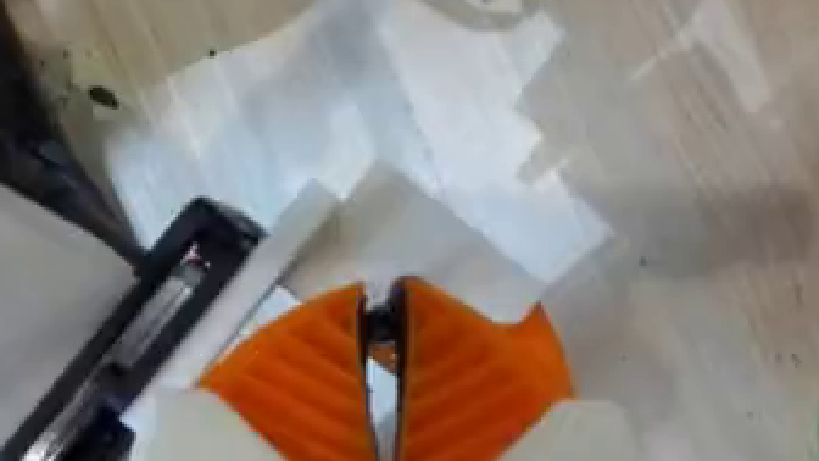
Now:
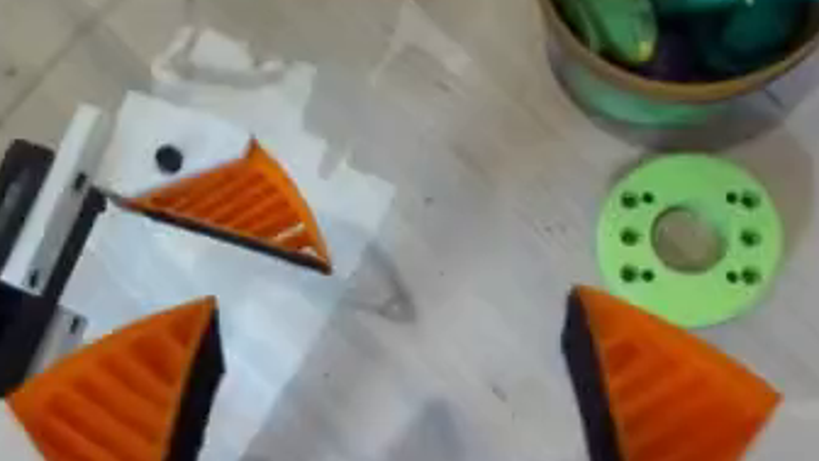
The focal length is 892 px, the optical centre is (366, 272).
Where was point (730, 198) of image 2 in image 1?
out of view
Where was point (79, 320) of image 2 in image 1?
hidden
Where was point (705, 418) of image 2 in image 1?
on the gripper
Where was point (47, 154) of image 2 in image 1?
[233, 232]
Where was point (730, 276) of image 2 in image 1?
out of view
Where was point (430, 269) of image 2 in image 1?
[612, 347]
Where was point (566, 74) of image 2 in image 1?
out of view
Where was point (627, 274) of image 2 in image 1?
out of view
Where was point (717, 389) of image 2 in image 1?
on the gripper
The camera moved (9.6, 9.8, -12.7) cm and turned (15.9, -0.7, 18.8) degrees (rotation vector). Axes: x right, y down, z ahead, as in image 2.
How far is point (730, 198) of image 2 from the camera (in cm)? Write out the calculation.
Match in image 1: out of view, so can't triangulate
Estimated depth ≈ 45.2 cm
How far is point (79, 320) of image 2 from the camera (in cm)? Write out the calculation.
Match in image 1: hidden, so can't triangulate
Estimated depth ≈ 34.0 cm
